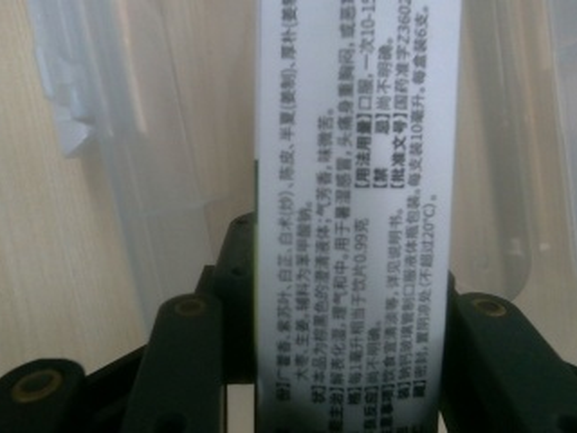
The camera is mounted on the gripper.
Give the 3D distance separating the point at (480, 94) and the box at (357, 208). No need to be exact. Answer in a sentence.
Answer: The segment joining the point at (480, 94) and the box at (357, 208) has a length of 19 cm.
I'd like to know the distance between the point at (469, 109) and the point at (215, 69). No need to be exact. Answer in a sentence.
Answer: The segment joining the point at (469, 109) and the point at (215, 69) has a length of 14 cm.
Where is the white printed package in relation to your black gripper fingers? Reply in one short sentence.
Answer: The white printed package is between the black gripper fingers.
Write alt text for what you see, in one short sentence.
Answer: A white package printed with Chinese text sits between black gripper fingers, with clear plastic behind it on a light wood-look surface.
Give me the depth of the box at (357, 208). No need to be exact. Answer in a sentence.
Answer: The photo places the box at (357, 208) at a depth of 6 cm.
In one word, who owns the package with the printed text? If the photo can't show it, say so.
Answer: Unknown
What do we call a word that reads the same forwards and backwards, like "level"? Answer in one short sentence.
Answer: A word like that is called a palindrome.
